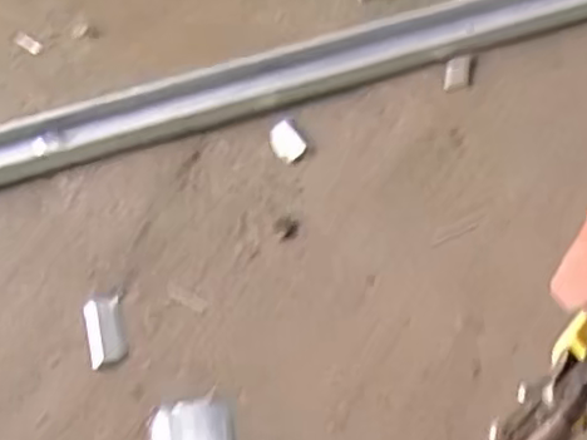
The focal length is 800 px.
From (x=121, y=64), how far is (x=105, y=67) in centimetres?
1.9

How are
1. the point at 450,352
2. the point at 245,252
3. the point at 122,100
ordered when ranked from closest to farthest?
the point at 450,352, the point at 245,252, the point at 122,100

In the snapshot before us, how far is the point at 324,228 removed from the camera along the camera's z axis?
1.974ft

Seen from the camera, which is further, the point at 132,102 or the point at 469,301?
the point at 132,102

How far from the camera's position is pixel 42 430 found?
0.53 meters

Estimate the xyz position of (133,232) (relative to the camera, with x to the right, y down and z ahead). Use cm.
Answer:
(-12.3, 0.9, 61.4)

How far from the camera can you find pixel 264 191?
625 mm

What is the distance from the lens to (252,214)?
61.1cm

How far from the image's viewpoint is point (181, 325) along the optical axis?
56.8 cm

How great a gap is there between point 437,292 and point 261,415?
148 millimetres

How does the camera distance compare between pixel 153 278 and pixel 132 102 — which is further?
pixel 132 102

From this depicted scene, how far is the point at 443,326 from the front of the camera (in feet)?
1.80

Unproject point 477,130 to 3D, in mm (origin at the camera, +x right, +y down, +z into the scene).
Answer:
(150, -73, 647)

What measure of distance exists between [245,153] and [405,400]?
0.810 ft

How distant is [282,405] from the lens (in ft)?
1.73

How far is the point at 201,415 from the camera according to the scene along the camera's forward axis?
0.53m

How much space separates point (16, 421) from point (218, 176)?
233 millimetres

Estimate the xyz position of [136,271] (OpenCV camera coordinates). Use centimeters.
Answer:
(-11.7, 3.8, 59.6)

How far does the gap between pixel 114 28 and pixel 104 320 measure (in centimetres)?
36.4

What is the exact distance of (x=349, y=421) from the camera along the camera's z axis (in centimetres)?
52.1

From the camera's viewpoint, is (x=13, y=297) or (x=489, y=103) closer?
(x=13, y=297)

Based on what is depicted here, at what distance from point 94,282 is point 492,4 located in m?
0.42

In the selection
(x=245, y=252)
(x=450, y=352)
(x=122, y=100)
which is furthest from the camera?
(x=122, y=100)
